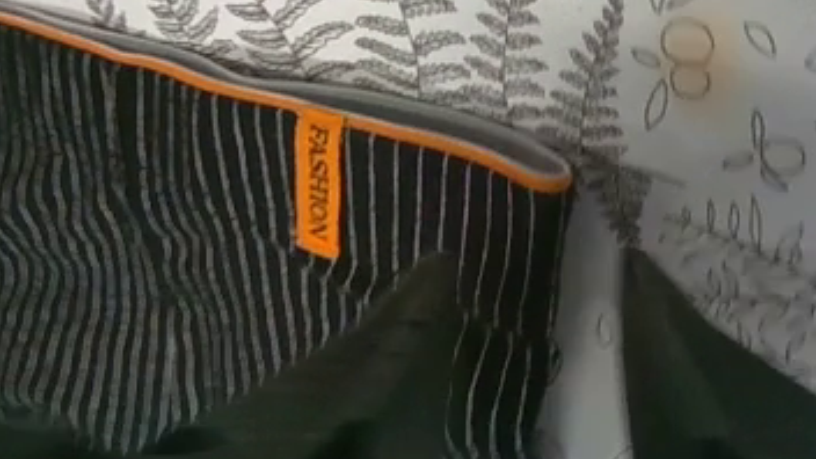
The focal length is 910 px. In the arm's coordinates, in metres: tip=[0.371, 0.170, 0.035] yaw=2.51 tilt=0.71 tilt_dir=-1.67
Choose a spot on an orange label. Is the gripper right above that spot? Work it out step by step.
Orange label: pixel (321, 128)
Going straight down, the gripper lands at: (578, 237)
Gap right in the image: about -0.047 m
Gap up in the image: about 0.018 m
Image right, in the arm's axes = (cos(yaw), sin(yaw)) = (cos(2.51), sin(2.51)) = (-0.807, 0.590)
Image up, in the arm's axes = (-sin(yaw), cos(yaw)) = (-0.590, -0.807)
Move = gap right * image right + gap up * image up = -0.047 * (-0.807, 0.590) + 0.018 * (-0.590, -0.807) = (0.027, -0.042) m
New position = tip + move = (0.371, 0.170) + (0.027, -0.042) = (0.398, 0.128) m
Distance to move = sqrt(0.027^2 + (-0.042)^2) = 0.050 m
Lined up (within 0.02 m)? 0.050 >= 0.02, so no
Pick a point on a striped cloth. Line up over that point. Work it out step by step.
Striped cloth: pixel (52, 214)
Going straight down, the gripper lands at: (578, 237)
Gap right in the image: about -0.129 m
Gap up in the image: about -0.012 m (measured parallel to the ground, though from here the point appears above the landing spot)
Image right, in the arm's axes = (cos(yaw), sin(yaw)) = (cos(2.51), sin(2.51)) = (-0.807, 0.590)
Image up, in the arm's axes = (-sin(yaw), cos(yaw)) = (-0.590, -0.807)
Move = gap right * image right + gap up * image up = -0.129 * (-0.807, 0.590) + (-0.012) * (-0.590, -0.807) = (0.111, -0.066) m
New position = tip + move = (0.371, 0.170) + (0.111, -0.066) = (0.482, 0.104) m
Distance to move = sqrt(0.111^2 + (-0.066)^2) = 0.129 m
Lined up already (within 0.02 m)? 0.129 >= 0.02, so no
